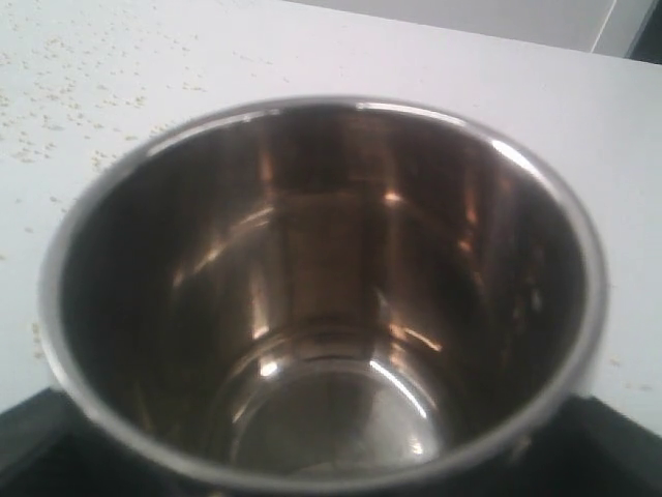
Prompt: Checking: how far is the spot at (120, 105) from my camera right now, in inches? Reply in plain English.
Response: The camera is 10.1 inches from the spot at (120, 105).

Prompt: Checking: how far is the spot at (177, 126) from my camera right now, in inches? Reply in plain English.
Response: The camera is 9.7 inches from the spot at (177, 126).

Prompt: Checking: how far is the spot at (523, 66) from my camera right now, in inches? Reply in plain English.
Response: The camera is 14.7 inches from the spot at (523, 66).

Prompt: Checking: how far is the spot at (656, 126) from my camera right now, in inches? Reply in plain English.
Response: The camera is 12.5 inches from the spot at (656, 126).

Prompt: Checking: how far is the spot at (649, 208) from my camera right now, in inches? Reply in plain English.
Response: The camera is 9.6 inches from the spot at (649, 208).

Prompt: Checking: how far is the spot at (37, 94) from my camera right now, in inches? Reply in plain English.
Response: The camera is 10.0 inches from the spot at (37, 94).

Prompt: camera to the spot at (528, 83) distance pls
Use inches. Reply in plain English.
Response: Depth: 13.7 inches.

